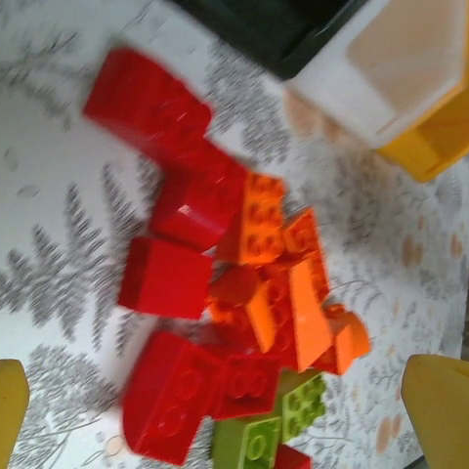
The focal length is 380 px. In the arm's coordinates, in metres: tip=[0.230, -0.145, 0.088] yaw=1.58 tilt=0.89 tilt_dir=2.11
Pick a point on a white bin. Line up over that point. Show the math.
White bin: pixel (394, 63)
Spot straight below the gripper: (67, 318)
Gap right in the image ≈ 0.230 m
Gap up in the image ≈ 0.148 m
Image right, in the arm's axes = (cos(yaw), sin(yaw)) = (cos(1.58), sin(1.58)) = (-0.009, 1.000)
Image up, in the arm's axes = (-sin(yaw), cos(yaw)) = (-1.000, -0.009)
Move = gap right * image right + gap up * image up = 0.230 * (-0.009, 1.000) + 0.148 * (-1.000, -0.009) = (-0.150, 0.229) m
Goal = tip + move = (0.230, -0.145) + (-0.150, 0.229) = (0.080, 0.084) m
Length of the move = sqrt((-0.150)^2 + 0.229^2) = 0.274 m
Lined up before moving (within 0.02 m)? 0.274 >= 0.02, so no
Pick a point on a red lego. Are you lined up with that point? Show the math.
Red lego: pixel (172, 385)
Spot straight below the gripper: (67, 318)
Gap right in the image ≈ 0.035 m
Gap up in the image ≈ -0.032 m
Image right, in the arm's axes = (cos(yaw), sin(yaw)) = (cos(1.58), sin(1.58)) = (-0.009, 1.000)
Image up, in the arm's axes = (-sin(yaw), cos(yaw)) = (-1.000, -0.009)
Move = gap right * image right + gap up * image up = 0.035 * (-0.009, 1.000) + (-0.032) * (-1.000, -0.009) = (0.032, 0.035) m
Goal = tip + move = (0.230, -0.145) + (0.032, 0.035) = (0.262, -0.110) m
Length of the move = sqrt(0.032^2 + 0.035^2) = 0.047 m
Lined up (within 0.02 m)? 0.047 >= 0.02, so no
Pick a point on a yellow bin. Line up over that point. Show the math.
Yellow bin: pixel (444, 137)
Spot straight below the gripper: (67, 318)
Gap right in the image ≈ 0.346 m
Gap up in the image ≈ 0.110 m
Image right, in the arm's axes = (cos(yaw), sin(yaw)) = (cos(1.58), sin(1.58)) = (-0.009, 1.000)
Image up, in the arm's axes = (-sin(yaw), cos(yaw)) = (-1.000, -0.009)
Move = gap right * image right + gap up * image up = 0.346 * (-0.009, 1.000) + 0.110 * (-1.000, -0.009) = (-0.113, 0.345) m
Goal = tip + move = (0.230, -0.145) + (-0.113, 0.345) = (0.117, 0.200) m
Length of the move = sqrt((-0.113)^2 + 0.345^2) = 0.363 m
Lined up before moving (within 0.02 m)? 0.363 >= 0.02, so no
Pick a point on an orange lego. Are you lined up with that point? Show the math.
Orange lego: pixel (253, 239)
Spot straight below the gripper: (67, 318)
Gap right in the image ≈ 0.088 m
Gap up in the image ≈ 0.026 m
Image right, in the arm's axes = (cos(yaw), sin(yaw)) = (cos(1.58), sin(1.58)) = (-0.009, 1.000)
Image up, in the arm's axes = (-sin(yaw), cos(yaw)) = (-1.000, -0.009)
Move = gap right * image right + gap up * image up = 0.088 * (-0.009, 1.000) + 0.026 * (-1.000, -0.009) = (-0.027, 0.088) m
Goal = tip + move = (0.230, -0.145) + (-0.027, 0.088) = (0.203, -0.057) m
Length of the move = sqrt((-0.027)^2 + 0.088^2) = 0.092 m
Lined up (within 0.02 m)? 0.092 >= 0.02, so no
